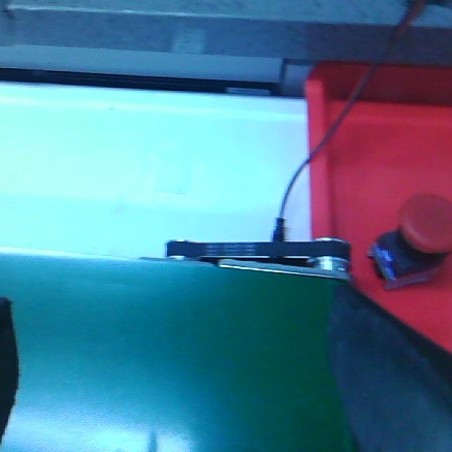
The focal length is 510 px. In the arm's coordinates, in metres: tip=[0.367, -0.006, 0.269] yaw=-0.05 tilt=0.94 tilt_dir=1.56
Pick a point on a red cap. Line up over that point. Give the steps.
Red cap: at (432, 224)
Where the gripper would land: (199, 443)
Gap right in the image ≈ 0.146 m
Gap up in the image ≈ 0.115 m
Image right, in the arm's axes = (cos(yaw), sin(yaw)) = (cos(-0.05), sin(-0.05)) = (0.999, -0.050)
Image up, in the arm's axes = (-sin(yaw), cos(yaw)) = (0.050, 0.999)
Move = gap right × image right + gap up × image up = 0.146 × (0.999, -0.050) + 0.115 × (0.050, 0.999) = (0.152, 0.108) m
Goal = tip + move = (0.367, -0.006) + (0.152, 0.108) = (0.519, 0.102) m
Distance to move = √(0.152² + 0.108²) = 0.186 m
Lined up to begin with (within 0.02 m)? 0.186 ≥ 0.02, so no
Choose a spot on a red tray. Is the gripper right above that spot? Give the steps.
Red tray: at (421, 134)
Where the gripper would land: (199, 443)
Gap right in the image ≈ 0.194 m
Gap up in the image ≈ 0.237 m
Image right, in the arm's axes = (cos(yaw), sin(yaw)) = (cos(-0.05), sin(-0.05)) = (0.999, -0.050)
Image up, in the arm's axes = (-sin(yaw), cos(yaw)) = (0.050, 0.999)
Move = gap right × image right + gap up × image up = 0.194 × (0.999, -0.050) + 0.237 × (0.050, 0.999) = (0.206, 0.227) m
Goal = tip + move = (0.367, -0.006) + (0.206, 0.227) = (0.573, 0.221) m
Distance to move = √(0.206² + 0.227²) = 0.307 m
Lined up (within 0.02 m)? 0.307 ≥ 0.02, so no
